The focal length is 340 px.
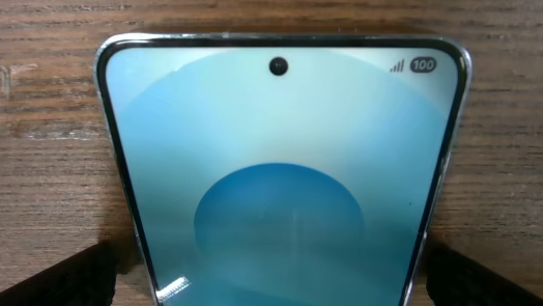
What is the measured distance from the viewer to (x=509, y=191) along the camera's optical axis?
0.277ft

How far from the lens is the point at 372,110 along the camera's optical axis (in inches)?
2.57

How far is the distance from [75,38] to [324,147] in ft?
0.183

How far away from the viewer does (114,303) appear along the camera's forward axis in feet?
0.354

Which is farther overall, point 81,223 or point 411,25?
point 81,223

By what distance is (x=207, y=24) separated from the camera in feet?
0.217

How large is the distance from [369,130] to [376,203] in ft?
0.063

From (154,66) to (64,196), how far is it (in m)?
0.049

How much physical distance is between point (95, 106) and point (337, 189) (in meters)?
0.057

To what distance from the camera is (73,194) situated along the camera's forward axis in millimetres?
87

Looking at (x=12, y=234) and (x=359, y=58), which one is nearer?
(x=359, y=58)

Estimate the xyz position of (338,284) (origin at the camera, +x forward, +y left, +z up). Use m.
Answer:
(0.091, -0.018, -0.035)

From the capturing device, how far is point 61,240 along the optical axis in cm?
9.5

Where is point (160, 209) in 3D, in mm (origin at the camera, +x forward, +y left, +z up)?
(80, 26, -13)

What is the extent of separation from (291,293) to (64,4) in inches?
3.39

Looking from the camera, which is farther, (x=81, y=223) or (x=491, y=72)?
(x=81, y=223)

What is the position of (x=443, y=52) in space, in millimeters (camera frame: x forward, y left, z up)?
(59, -31, 18)

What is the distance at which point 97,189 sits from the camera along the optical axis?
0.086 meters

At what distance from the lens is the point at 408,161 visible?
71 mm

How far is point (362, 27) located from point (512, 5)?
29 mm

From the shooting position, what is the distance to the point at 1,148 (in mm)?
81
